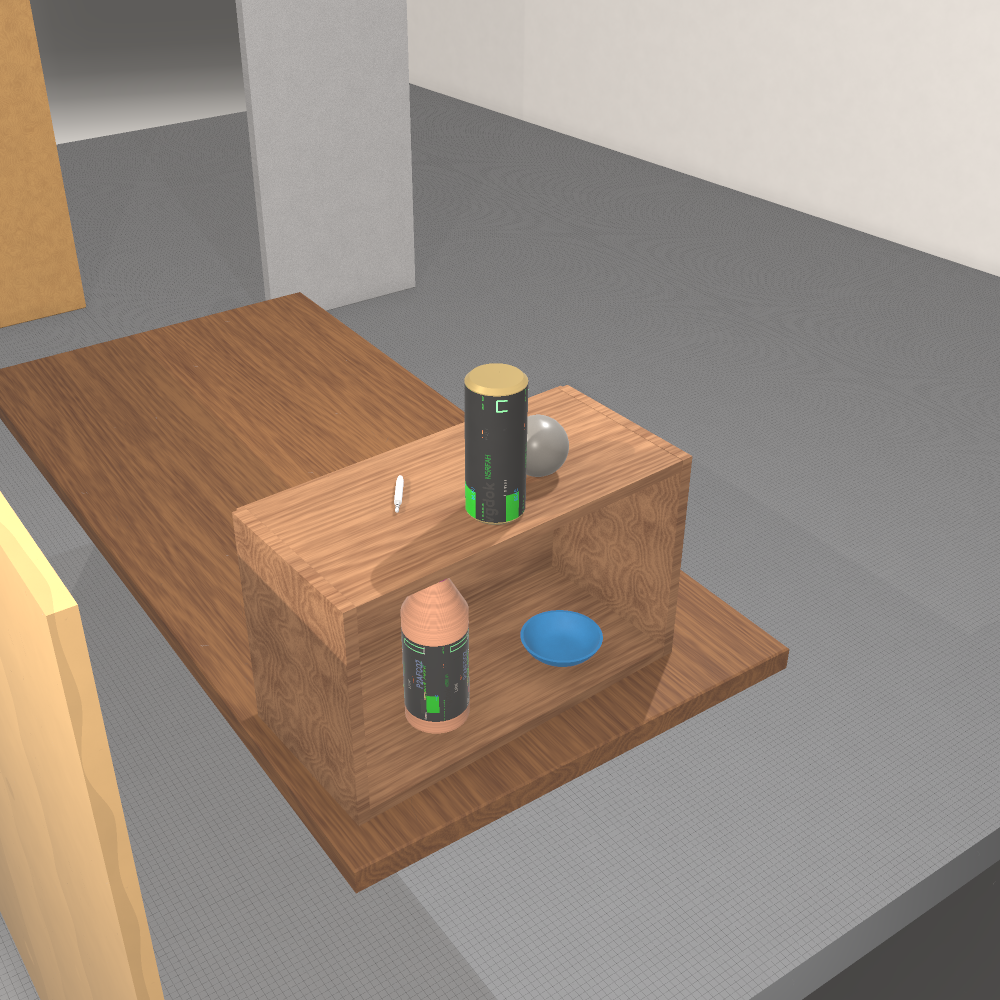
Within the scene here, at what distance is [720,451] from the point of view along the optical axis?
3.260 m

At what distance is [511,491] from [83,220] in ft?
12.884

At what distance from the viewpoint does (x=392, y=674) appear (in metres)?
1.286

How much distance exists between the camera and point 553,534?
1418 mm

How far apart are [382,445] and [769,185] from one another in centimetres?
347.5

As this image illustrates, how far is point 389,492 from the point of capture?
1150 millimetres

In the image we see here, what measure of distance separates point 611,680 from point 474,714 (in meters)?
0.149

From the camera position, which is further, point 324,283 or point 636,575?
point 324,283

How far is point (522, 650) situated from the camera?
1319 mm

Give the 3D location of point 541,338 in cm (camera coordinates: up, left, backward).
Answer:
(48.2, -12.4, -380.0)

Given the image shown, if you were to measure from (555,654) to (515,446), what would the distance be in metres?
0.319

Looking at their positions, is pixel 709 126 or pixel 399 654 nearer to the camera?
pixel 399 654

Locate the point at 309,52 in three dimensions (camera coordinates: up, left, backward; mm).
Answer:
(1238, 527, -3523)

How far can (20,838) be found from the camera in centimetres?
137.2

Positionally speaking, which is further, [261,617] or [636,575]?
[636,575]

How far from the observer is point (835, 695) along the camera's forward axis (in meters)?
2.488

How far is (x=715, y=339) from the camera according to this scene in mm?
3804
